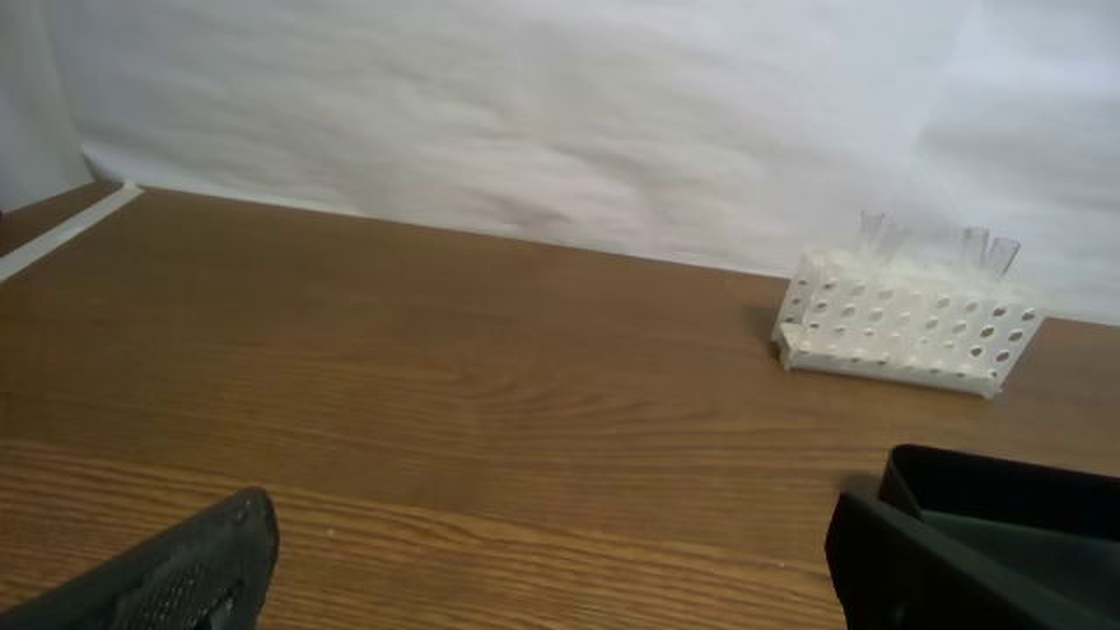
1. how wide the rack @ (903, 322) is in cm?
9.3
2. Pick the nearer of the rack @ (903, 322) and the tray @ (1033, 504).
tray
